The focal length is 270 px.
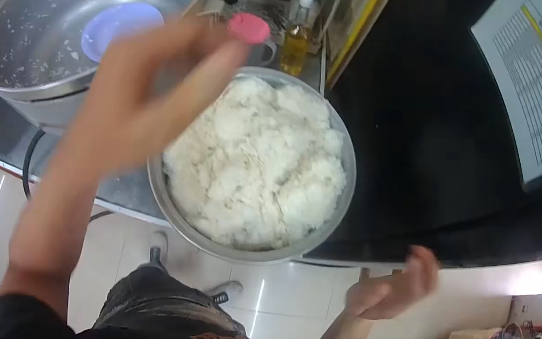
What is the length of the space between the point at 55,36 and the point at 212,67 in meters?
0.657

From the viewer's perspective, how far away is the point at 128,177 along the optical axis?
0.602 meters

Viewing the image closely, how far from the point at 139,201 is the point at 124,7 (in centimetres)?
50.5

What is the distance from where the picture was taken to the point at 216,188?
0.408m

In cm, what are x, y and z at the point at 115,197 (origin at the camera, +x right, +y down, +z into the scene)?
(-37.3, 7.2, 58.3)

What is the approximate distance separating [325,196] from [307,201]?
3.0cm

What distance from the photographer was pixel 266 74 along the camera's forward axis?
508mm

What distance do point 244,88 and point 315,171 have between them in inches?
7.34

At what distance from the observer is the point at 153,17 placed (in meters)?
0.544

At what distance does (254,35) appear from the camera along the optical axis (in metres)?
0.634

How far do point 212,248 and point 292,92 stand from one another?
0.950 ft

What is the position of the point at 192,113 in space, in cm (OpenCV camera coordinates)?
(-4.0, -2.9, 13.6)

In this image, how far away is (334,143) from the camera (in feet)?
1.601

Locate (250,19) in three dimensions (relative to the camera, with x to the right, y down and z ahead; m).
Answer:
(-0.040, -0.381, 0.619)

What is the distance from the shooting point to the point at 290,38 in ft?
2.158

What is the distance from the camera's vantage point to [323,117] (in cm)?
48.8

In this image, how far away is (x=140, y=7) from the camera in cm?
53.3
